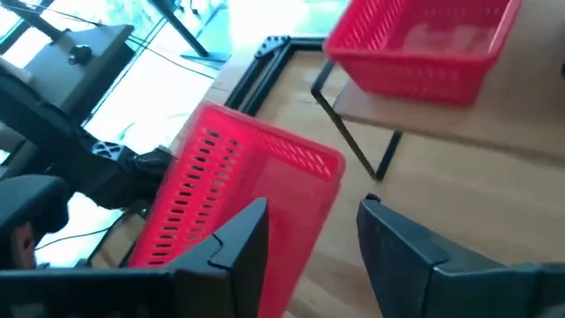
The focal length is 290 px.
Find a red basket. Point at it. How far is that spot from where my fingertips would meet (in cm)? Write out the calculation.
Where the fingertips would meet: pixel (314, 208), depth ≈ 10.9 cm
Red basket: pixel (409, 44), depth ≈ 27.5 cm
Ahead = object depth - fingertip depth = 27.5 - 10.9 = 16.6 cm
Right of the fingertips ≈ 10.8 cm
Down from the fingertips ≈ -13.0 cm
Total distance = sqrt(ahead^2 + right^2 + down^2) = sqrt(16.6^2 + 10.8^2 + (-13.0)^2) = 23.7 cm
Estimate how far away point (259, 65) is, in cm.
60.7
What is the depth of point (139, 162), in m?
0.401
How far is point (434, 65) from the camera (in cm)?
18.5
